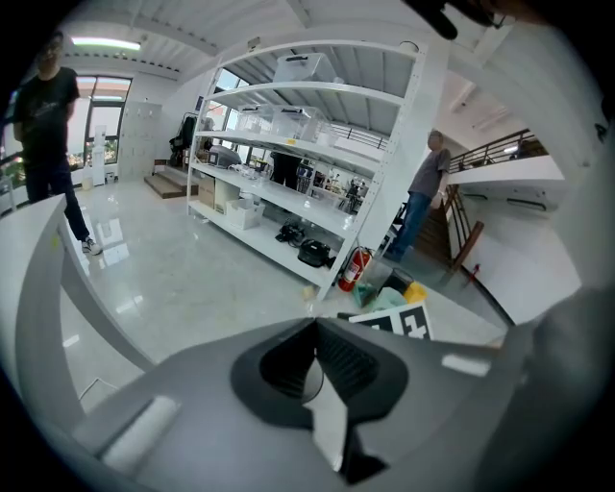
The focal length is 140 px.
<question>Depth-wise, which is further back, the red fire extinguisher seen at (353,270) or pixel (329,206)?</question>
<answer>Pixel (329,206).</answer>
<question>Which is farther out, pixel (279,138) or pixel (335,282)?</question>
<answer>Pixel (335,282).</answer>
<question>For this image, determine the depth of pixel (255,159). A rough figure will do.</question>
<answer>5.8 meters.</answer>
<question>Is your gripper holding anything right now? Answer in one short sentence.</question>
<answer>No, the gripper doesn't appear to be holding anything.</answer>
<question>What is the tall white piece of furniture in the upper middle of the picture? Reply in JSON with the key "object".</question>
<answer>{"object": "shelving unit"}</answer>
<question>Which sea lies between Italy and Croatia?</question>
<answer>The Adriatic Sea</answer>
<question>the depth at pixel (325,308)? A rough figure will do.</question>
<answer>1.1 meters.</answer>
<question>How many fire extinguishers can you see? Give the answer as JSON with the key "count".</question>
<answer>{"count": 1}</answer>
